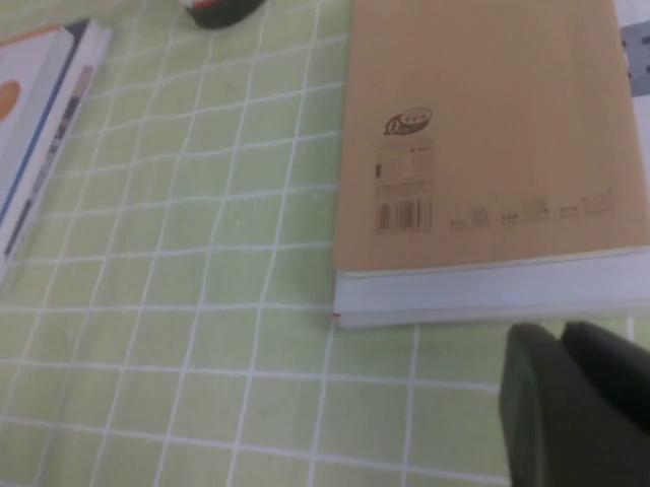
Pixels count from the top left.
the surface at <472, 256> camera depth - 28 centimeters
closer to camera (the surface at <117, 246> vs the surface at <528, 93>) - the surface at <528, 93>
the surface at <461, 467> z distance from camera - 27 centimeters
